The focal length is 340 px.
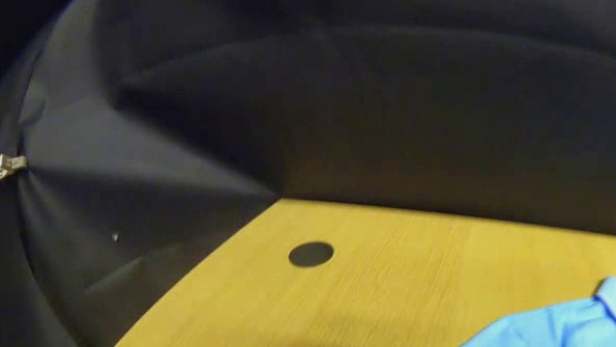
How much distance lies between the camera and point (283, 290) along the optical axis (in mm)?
306

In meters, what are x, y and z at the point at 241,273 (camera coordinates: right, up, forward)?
(-0.078, -0.115, 0.350)

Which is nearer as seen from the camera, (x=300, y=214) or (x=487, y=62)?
(x=487, y=62)

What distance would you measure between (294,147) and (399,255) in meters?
0.199

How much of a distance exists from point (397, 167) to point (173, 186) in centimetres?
33.1

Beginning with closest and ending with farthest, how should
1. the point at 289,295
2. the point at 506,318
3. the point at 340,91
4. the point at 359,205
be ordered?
the point at 506,318 → the point at 289,295 → the point at 340,91 → the point at 359,205

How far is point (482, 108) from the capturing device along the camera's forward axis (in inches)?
11.33

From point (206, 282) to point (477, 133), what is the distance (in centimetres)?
33.9

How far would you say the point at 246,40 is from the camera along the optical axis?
357 millimetres

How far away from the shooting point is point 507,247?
0.983 feet

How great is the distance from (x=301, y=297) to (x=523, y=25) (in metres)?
0.340

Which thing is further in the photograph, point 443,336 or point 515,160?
point 515,160

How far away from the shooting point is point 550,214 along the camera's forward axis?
0.310 meters

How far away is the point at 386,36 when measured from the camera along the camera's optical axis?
0.293 metres

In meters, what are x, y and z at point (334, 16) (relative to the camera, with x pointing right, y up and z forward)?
(0.005, 0.178, 0.302)

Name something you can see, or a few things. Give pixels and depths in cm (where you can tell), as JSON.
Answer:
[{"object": "wooden table", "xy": [252, 335], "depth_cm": 25.8}, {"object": "small metal clip", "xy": [1, 172]}]

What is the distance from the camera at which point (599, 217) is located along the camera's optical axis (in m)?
0.274

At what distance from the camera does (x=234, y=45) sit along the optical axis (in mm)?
365
